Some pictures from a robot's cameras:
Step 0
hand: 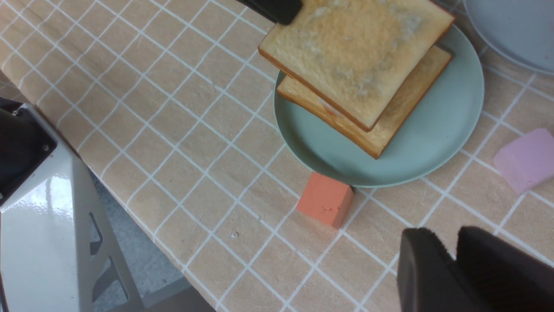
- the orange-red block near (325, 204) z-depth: 323 mm.
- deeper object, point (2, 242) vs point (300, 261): Point (2, 242).
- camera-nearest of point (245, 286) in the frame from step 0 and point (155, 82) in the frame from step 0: Point (245, 286) in the frame from step 0.
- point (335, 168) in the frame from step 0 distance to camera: 364 mm.
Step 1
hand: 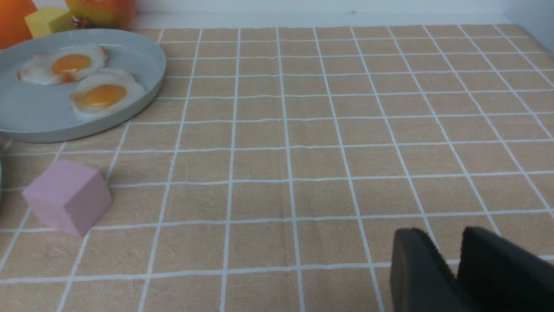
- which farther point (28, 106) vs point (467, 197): Point (28, 106).
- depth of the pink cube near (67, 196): 252 mm.
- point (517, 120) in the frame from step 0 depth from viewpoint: 337 mm.
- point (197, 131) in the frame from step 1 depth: 354 mm.
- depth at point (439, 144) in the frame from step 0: 345 mm.
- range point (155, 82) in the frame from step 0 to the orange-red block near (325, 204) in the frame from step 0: 254 mm.
